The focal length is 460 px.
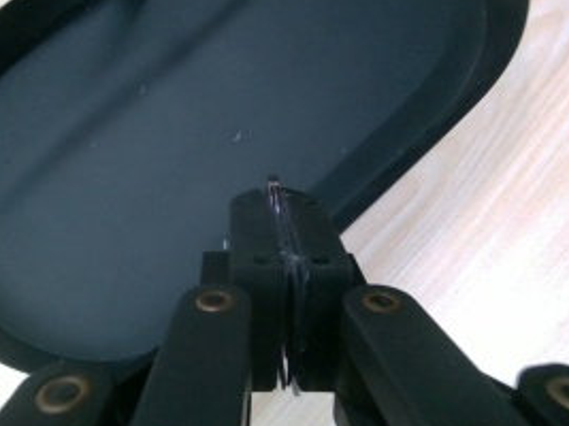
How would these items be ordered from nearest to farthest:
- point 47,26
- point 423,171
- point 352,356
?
point 352,356 → point 47,26 → point 423,171

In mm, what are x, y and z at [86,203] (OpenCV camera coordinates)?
(-87, -4, 194)

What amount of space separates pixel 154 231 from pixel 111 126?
0.168 ft

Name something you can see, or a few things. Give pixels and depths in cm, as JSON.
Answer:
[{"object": "tray floor", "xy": [128, 143], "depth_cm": 20.1}]

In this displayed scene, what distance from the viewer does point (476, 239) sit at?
0.236 metres

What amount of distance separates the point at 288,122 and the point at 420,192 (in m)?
0.072

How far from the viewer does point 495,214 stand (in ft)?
0.787

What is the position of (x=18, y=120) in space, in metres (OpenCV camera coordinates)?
(-0.118, -0.041, 0.190)

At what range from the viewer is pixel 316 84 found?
22.4cm

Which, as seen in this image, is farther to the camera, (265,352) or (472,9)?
(472,9)

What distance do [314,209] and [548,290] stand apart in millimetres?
183

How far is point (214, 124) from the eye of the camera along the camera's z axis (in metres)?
0.211

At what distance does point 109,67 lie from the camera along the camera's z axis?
0.661 ft

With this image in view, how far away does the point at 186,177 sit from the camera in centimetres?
20.5

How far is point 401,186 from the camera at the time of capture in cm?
23.0

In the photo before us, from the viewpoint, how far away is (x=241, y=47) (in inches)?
8.54

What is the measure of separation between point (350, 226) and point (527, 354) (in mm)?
105

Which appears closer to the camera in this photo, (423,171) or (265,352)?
(265,352)
